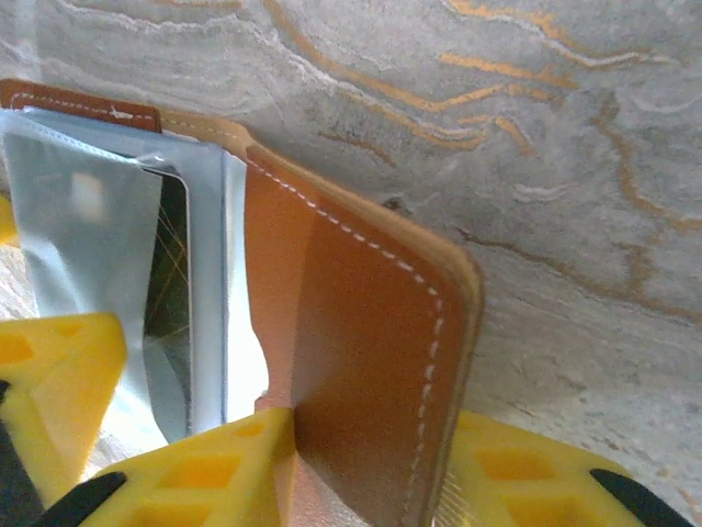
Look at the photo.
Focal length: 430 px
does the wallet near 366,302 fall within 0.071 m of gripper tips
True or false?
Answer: true
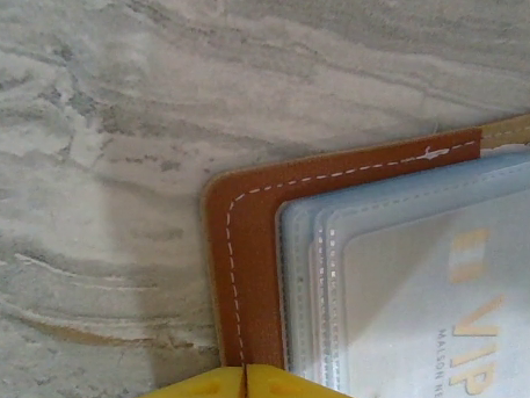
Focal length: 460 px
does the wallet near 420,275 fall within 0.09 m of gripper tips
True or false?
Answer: true
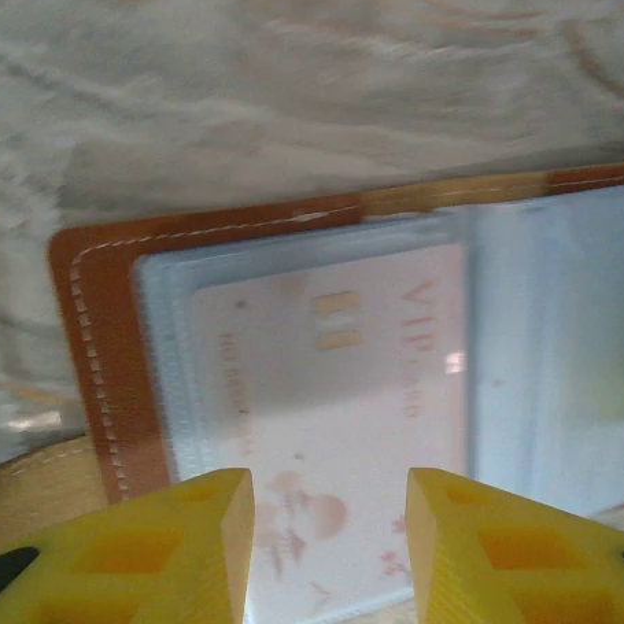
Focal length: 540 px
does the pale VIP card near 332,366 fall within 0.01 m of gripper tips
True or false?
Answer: false
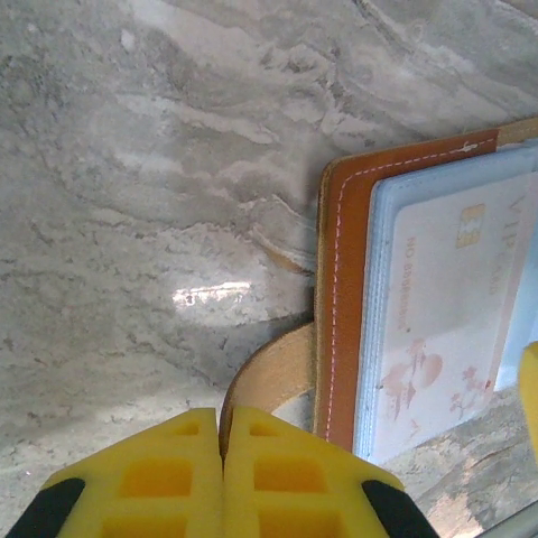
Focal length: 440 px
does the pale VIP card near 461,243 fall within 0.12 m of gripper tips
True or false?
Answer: true
